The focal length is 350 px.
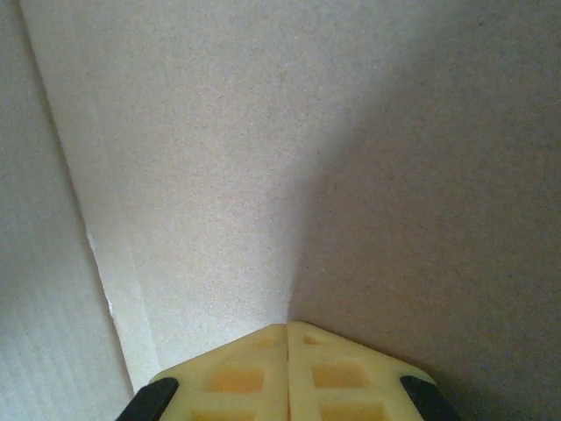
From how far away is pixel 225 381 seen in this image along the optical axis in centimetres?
7.1

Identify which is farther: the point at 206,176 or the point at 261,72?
the point at 206,176

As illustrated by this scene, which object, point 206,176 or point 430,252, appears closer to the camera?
point 430,252

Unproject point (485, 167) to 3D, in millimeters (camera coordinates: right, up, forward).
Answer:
(32, 7, 54)

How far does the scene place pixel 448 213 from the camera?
0.061 meters

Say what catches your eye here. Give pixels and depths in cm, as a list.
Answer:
- cardboard (263,158): 9.0 cm

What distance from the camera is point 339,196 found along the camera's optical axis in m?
0.076

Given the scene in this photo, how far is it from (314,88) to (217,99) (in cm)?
3.4

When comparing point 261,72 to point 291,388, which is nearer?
point 291,388

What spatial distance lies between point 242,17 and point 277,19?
12 mm

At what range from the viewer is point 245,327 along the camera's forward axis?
115 millimetres

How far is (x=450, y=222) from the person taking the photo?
6.0cm

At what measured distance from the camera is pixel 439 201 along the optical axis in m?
0.061

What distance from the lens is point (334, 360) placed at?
0.070 meters

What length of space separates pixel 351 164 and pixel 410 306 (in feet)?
0.103

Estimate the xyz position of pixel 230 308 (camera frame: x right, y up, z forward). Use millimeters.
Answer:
(-17, -32, 118)

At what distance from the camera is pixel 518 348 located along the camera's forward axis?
58 millimetres

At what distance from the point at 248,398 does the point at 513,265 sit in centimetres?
4.9
